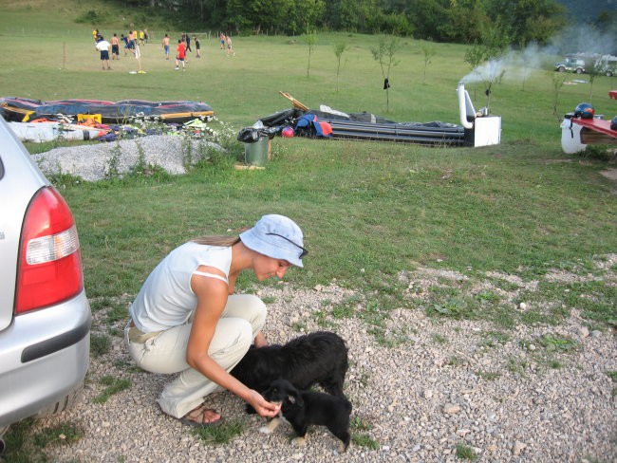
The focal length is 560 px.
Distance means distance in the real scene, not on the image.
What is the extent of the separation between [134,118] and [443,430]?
419 inches

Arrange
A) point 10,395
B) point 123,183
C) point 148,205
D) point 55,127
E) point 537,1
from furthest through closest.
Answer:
point 537,1 → point 55,127 → point 123,183 → point 148,205 → point 10,395

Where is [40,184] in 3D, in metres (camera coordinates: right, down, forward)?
(-1.16, -0.20, 2.40)

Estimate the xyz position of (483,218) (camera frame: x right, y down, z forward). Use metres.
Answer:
(2.23, -0.16, 7.07)

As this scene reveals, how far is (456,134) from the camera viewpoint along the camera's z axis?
14.4 metres

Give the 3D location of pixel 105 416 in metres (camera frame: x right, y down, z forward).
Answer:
(-1.14, 1.04, 3.13)

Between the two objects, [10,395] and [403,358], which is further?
[403,358]

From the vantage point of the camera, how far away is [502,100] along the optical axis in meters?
28.2

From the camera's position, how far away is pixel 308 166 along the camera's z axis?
10234mm

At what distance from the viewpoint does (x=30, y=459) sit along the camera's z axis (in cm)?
273

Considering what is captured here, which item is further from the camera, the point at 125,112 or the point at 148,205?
the point at 125,112

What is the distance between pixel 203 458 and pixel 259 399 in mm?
476

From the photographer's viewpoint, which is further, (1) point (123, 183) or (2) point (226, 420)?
(1) point (123, 183)

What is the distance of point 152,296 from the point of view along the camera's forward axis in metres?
2.99

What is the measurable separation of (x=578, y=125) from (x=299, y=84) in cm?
1872

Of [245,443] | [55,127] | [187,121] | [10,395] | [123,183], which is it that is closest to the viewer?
[10,395]

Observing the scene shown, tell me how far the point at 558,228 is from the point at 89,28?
215ft

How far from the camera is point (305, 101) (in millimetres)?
23094

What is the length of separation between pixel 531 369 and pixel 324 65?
34794mm

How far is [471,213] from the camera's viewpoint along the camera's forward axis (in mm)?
7203

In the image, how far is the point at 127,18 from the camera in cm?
6969

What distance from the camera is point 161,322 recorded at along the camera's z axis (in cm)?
302

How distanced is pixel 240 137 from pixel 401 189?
3.24 metres
